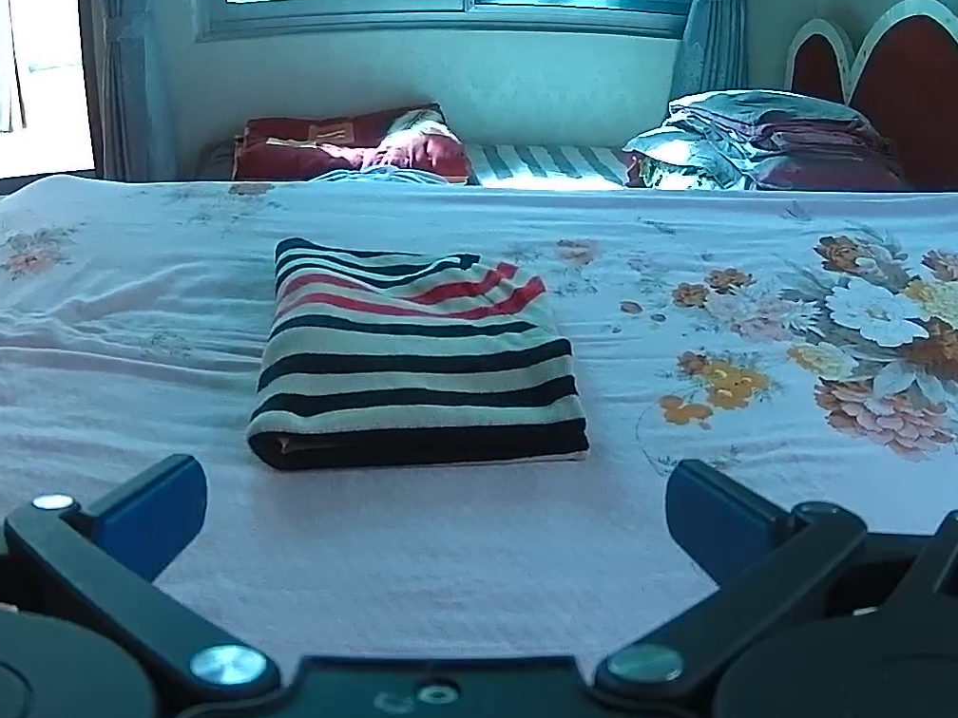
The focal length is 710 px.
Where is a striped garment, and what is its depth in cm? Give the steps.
Pixel: (419, 359)
Endpoints: (263, 355), (570, 343)
Size in pixels = √((570 − 263)² + (355 − 343)²) = 307 px
Real size ≈ 22.0 cm
Distance = focal length × real size / size in pixels = 710 × 22.0 / 307 = 50.9 cm
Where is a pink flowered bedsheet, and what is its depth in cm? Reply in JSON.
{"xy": [29, 354], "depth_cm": 53.5}
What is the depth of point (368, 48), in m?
2.19
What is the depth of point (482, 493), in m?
0.43
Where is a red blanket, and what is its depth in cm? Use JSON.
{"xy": [353, 141], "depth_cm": 201.9}
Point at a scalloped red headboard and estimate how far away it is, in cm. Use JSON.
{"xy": [923, 98], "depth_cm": 153.7}
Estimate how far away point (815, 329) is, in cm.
62.6
